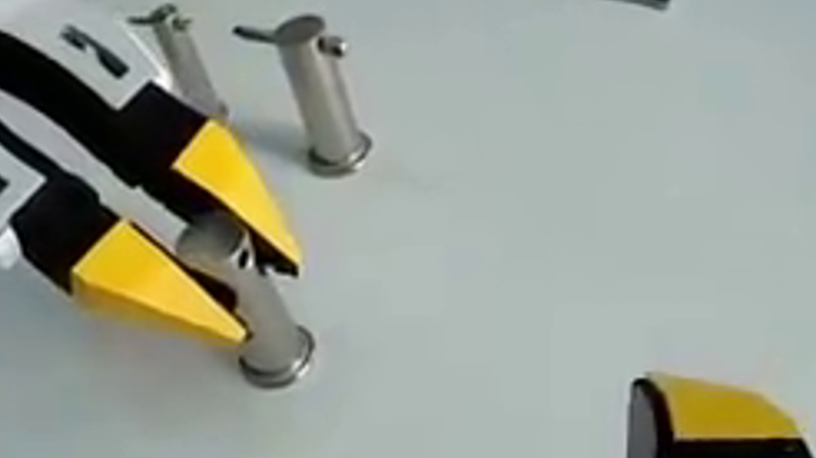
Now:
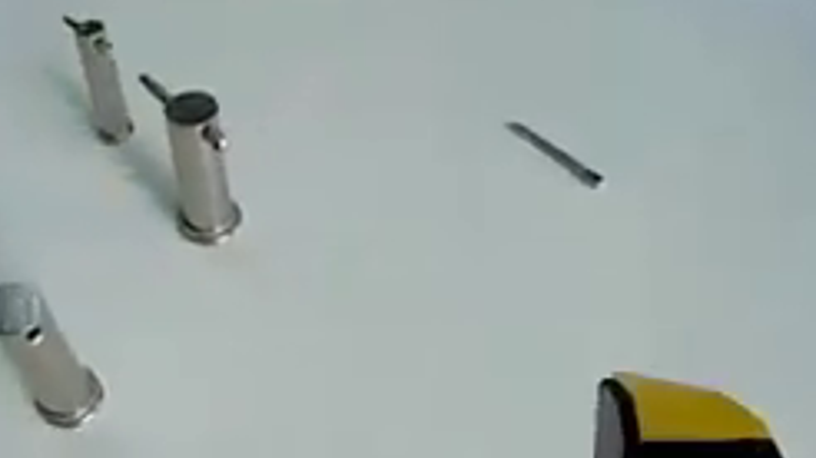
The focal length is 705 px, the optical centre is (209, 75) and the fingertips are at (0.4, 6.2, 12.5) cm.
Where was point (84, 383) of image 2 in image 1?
[295, 337]
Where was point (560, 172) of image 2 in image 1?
[630, 8]
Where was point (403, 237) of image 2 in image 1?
[522, 100]
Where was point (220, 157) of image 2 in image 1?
[339, 70]
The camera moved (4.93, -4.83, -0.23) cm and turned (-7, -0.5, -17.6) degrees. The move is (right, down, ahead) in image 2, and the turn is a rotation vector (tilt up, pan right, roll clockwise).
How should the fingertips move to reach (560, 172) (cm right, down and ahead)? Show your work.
In image 1: (630, 8)
Lens distortion: noticeable, but triangulation still works here
With the camera's turn undone = (630, 8) rotated by (7, 0.5, 17.6) degrees = (655, 55)
Disparity in y = 55 - 172 = -117 px
Pixels from centre = 55 - 75 = -20 px
Depth = (focal length * move down - pixels from centre * move ahead) / disparity = (705 * (-4.83) - (-20) * (-0.23)) / (-117) = (-3405.15 - 4.6) / (-117) = -3409.75 / (-117) = 29.1 cm
Right of the camera: about 16.0 cm
Down from the camera: about 4.4 cm
Offset = (right, down, depth) - fingertips = (16.0, 4.4, 29.1) - (0.4, 6.2, 12.5) = (15.6, -1.8, 16.6) cm
Between the fingers? no
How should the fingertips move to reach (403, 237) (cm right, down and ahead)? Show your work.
In image 1: (522, 100)
Lens distortion: noticeable, but triangulation still works here
With the camera's turn undone = (522, 100) rotated by (7, 0.5, 17.6) degrees = (519, 110)
Disparity in y = 110 - 237 = -127 px
Pixels from centre = 110 - 75 = 35 px
Depth = (focal length * move down - pixels from centre * move ahead) / disparity = (705 * (-4.83) - 35 * (-0.23)) / (-127) = (-3405.15 - (-8.05)) / (-127) = -3397.1 / (-127) = 26.7 cm
Right of the camera: about 7.7 cm
Down from the camera: about 6.4 cm
Offset = (right, down, depth) - fingertips = (7.7, 6.4, 26.7) - (0.4, 6.2, 12.5) = (7.3, 0.2, 14.2) cm
Between the fingers? no
